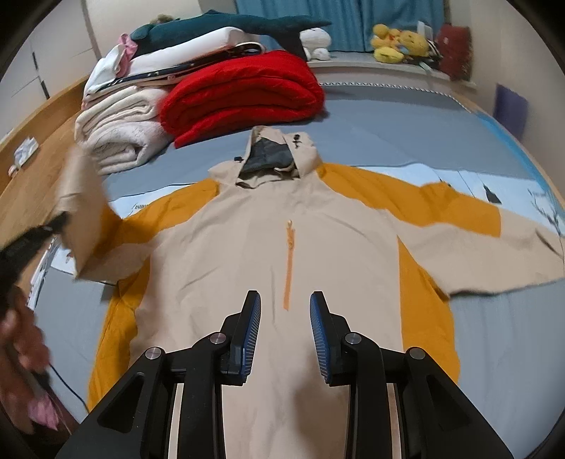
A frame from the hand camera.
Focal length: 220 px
Input: Distance of the spot at 408,310 from the lens? Report lengths in cm. Digits only.
Output: 25.2
Input: What's the z-distance of the spot at 453,160 from the camera? Report lengths in cm. Digits only.
Output: 42.0
Input: Between the spot at 254,97 and the spot at 323,81, which is further from where the shot was taken?
Output: spot at 323,81
Input: how about the spot at 351,353, is it farther than 4 cm from the camera
(Y/N)
Output: Y
Input: In three-dimensional space, how far apart are the spot at 453,160 and the spot at 351,353? Report lengths in cm. Digits only.
Output: 61.2
Input: Depth comparison between the spot at 195,300 and the spot at 278,171: which is farther?
Output: spot at 278,171
